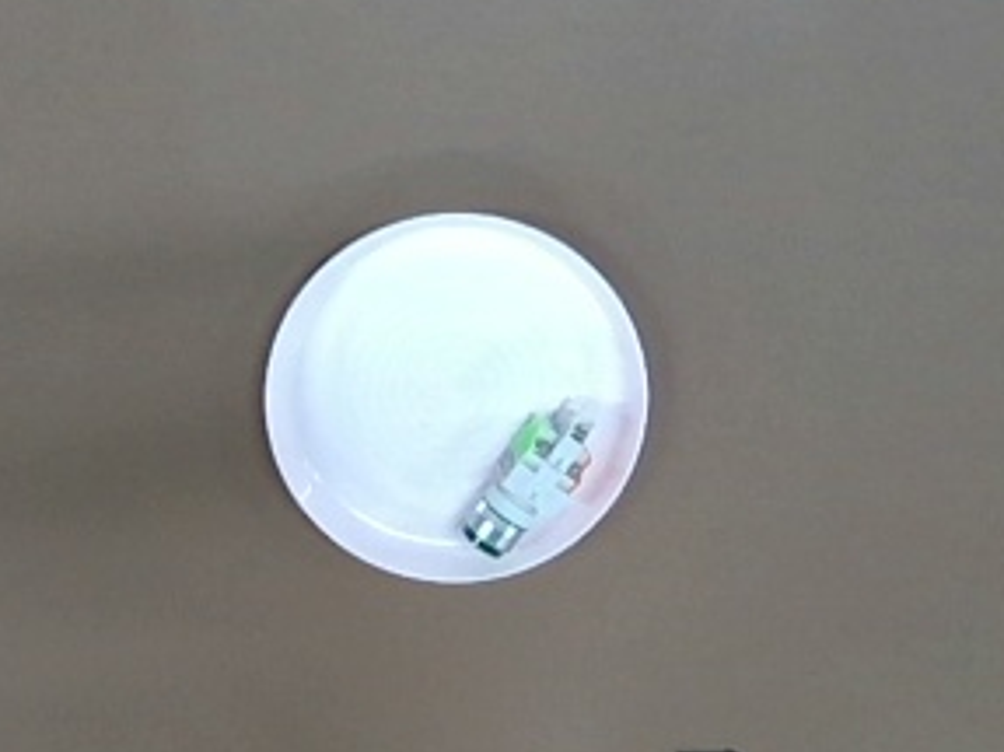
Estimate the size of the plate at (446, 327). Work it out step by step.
Real size ≈ 18.3 cm
Edges: (267, 398), (645, 398)
Size in the image = 645 − 267 = 378 px
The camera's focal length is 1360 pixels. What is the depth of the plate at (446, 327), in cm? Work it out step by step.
Distance = focal length × real size / size in the image = 1360 × 18.3 / 378 = 65.8 cm
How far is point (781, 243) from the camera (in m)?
0.653
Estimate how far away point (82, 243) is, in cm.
66.0
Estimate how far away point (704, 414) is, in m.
0.670
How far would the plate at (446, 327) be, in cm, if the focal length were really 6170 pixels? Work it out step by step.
Distance = focal length × real size / size in the image = 6170 × 18.3 / 378 = 298.7 cm
